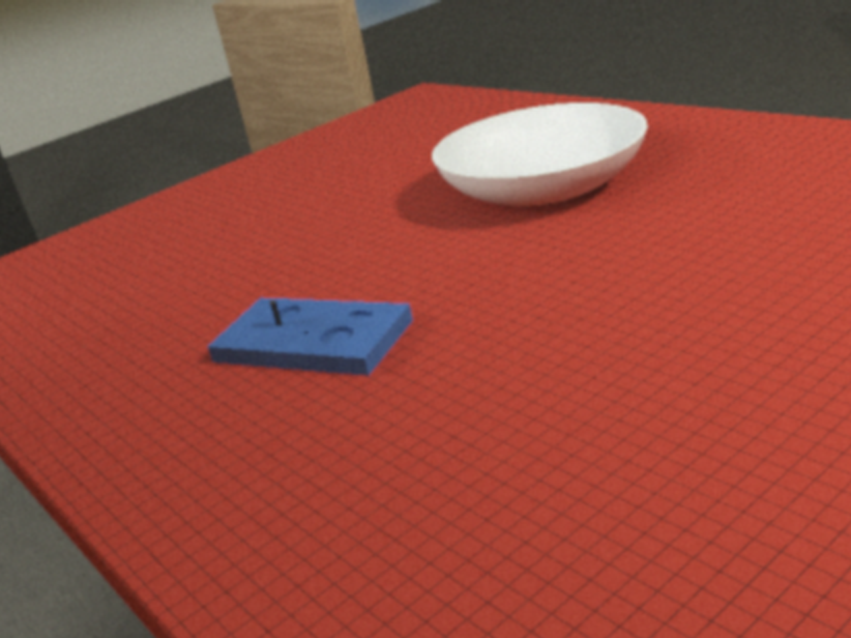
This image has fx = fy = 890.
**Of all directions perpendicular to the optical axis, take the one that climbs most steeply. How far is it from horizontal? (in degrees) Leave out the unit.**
62

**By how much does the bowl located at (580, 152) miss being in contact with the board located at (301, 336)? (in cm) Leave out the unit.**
16.6

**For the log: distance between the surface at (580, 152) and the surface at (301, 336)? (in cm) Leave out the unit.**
39.0

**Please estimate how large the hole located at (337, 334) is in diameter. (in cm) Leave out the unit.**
2.5

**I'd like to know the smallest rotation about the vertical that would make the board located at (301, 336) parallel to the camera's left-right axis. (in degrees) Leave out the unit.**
23

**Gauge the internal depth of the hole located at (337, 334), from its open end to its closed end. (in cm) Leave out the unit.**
0.4

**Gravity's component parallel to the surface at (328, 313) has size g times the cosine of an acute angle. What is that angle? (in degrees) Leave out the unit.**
90

